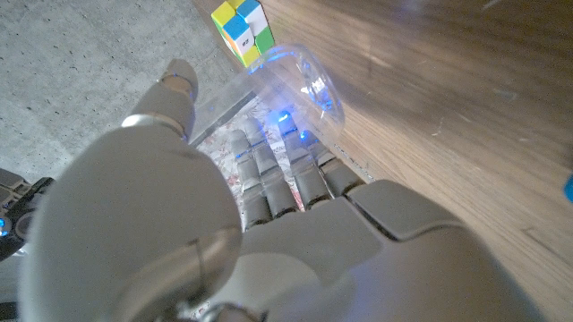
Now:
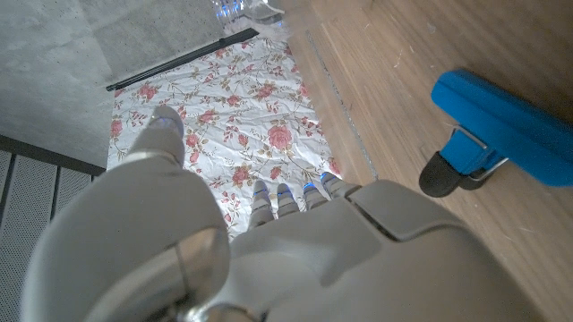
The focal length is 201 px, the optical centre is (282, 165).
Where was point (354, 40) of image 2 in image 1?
[353, 107]
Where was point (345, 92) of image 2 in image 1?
[353, 151]
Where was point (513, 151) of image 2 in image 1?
out of view
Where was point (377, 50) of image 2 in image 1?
[393, 117]
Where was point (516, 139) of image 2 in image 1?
out of view
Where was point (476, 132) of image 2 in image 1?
out of view
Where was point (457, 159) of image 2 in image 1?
out of view
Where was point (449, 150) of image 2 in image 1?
out of view
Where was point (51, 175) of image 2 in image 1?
out of view
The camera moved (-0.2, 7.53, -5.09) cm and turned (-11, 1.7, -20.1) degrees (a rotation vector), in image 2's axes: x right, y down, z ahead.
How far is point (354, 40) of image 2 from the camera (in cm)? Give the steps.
Same point in image 1: (353, 107)
Lens distortion: small, but non-square pixels can throw off triangulation
Estimated depth: about 24.5 cm
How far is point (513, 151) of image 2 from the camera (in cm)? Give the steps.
Same point in image 1: out of view, so can't triangulate
Estimated depth: about 9.6 cm
